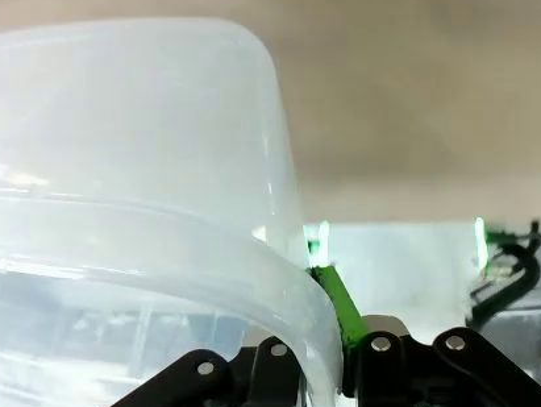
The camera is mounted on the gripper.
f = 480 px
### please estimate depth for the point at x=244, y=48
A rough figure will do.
Approximately 0.16 metres

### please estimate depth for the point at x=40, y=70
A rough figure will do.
Approximately 0.17 metres

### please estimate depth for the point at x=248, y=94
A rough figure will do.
Approximately 0.18 metres

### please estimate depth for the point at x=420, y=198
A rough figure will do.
Approximately 0.23 metres

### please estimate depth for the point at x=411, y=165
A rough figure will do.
Approximately 0.21 metres

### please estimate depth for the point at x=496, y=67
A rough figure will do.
Approximately 0.16 metres

